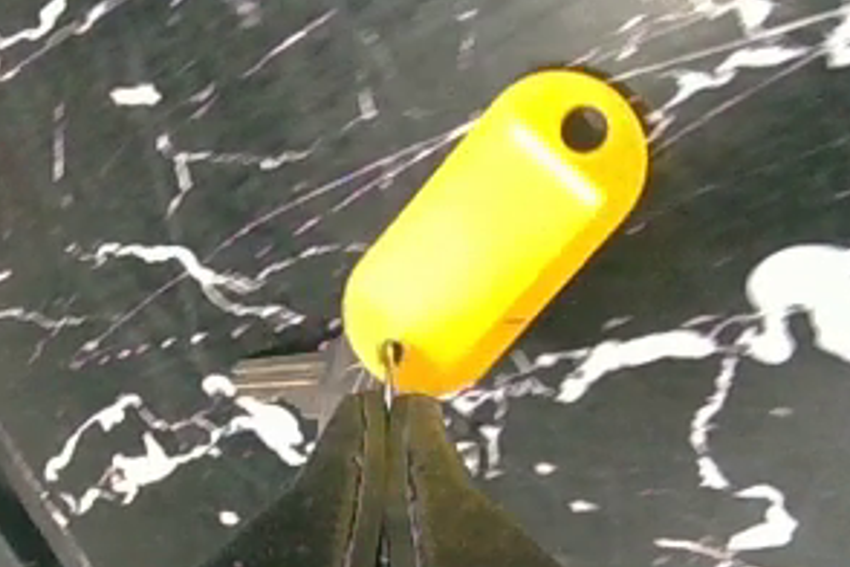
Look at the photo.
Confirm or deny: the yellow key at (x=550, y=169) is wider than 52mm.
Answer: No
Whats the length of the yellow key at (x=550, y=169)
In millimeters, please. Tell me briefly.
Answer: 47mm, roughly.
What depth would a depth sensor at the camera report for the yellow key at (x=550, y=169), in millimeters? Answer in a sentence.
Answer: Its depth is about 139mm.
